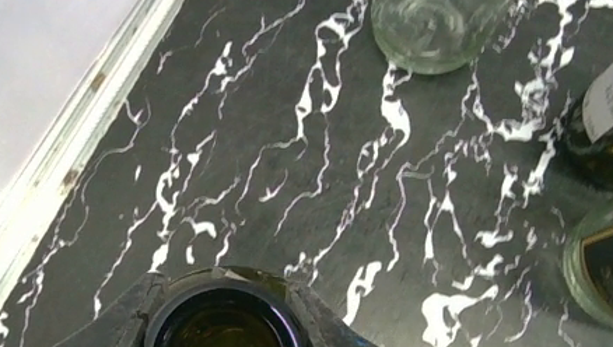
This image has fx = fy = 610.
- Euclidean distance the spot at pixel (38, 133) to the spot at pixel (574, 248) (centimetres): 35.9
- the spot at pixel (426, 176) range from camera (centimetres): 41.5
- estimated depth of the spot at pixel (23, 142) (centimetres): 41.1
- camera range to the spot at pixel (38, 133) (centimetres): 41.5
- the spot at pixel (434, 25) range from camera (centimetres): 38.3
